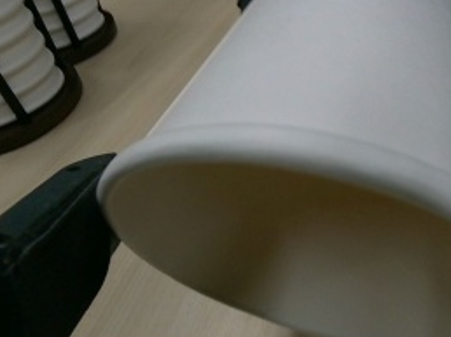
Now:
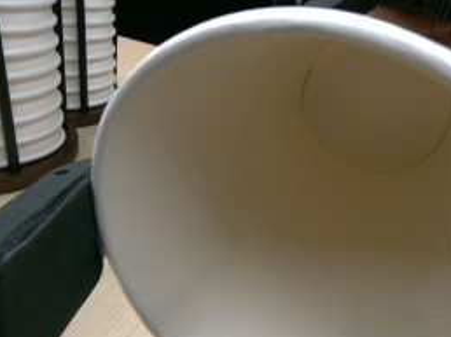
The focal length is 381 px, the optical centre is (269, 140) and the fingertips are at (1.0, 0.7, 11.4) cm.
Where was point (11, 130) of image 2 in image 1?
[3, 83]
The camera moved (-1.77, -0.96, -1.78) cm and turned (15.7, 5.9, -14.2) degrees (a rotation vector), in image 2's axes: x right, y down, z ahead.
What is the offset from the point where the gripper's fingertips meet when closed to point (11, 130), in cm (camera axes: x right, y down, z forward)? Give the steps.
Match in image 1: (3, 83)
Lens distortion: small
With the camera's turn undone = (3, 83) rotated by (-15.7, -5.9, 14.2) degrees = (-40, 115)
Shift in x = -40 - 11 = -51 px
Pixels from centre = -40 - 269 = -309 px
Depth = (focal length * move right - pixels from centre * move ahead) / shift = (381 * (-1.77) - (-309) * (-1.78)) / (-51) = (-674.37 - 550.02) / (-51) = -1224.39 / (-51) = 24.0 cm
Right of the camera ~ -16.5 cm
Down from the camera ~ -0.6 cm
From the fingertips = (right, down, depth) - fingertips = (-16.5, -0.6, 24.0) - (1.0, 0.7, 11.4) = (-17.5, -1.3, 12.6) cm
Between the fingers? no
